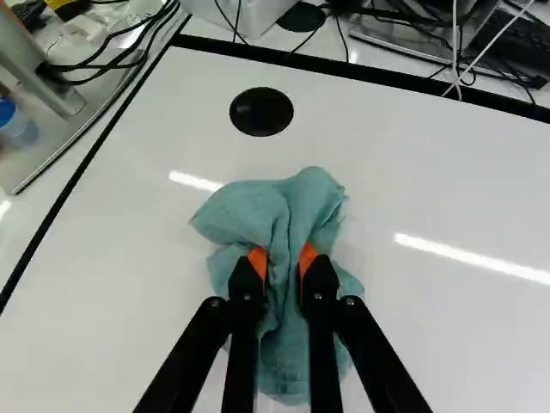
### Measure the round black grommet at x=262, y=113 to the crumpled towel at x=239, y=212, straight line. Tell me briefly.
About 16.9 centimetres, straight-line.

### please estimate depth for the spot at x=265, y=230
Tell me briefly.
16.4 centimetres from the camera.

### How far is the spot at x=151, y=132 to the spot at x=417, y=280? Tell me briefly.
~35.1 centimetres

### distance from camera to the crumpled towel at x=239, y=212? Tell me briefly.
It's roughly 17.4 centimetres from the lens.

